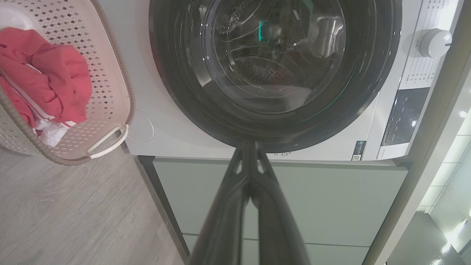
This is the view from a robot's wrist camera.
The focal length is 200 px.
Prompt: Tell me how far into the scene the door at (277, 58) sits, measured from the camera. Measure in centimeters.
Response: The depth is 48.0 cm.

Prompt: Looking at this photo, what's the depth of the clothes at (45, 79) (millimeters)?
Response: About 325 mm.

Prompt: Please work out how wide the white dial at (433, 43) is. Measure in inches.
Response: It measures about 2.4 in.

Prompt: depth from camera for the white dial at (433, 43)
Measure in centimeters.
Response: Looks like 39.3 cm.

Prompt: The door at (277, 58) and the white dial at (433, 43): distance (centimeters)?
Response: It's about 32.3 cm.

